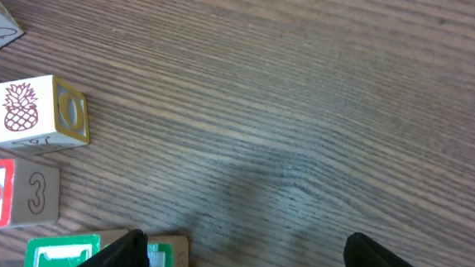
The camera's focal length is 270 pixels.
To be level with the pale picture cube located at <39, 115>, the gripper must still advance 0.046 m.
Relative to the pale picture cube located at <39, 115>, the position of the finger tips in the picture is lower.
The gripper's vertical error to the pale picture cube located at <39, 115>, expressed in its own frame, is 0.034 m up.
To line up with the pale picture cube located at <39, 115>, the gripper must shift left.
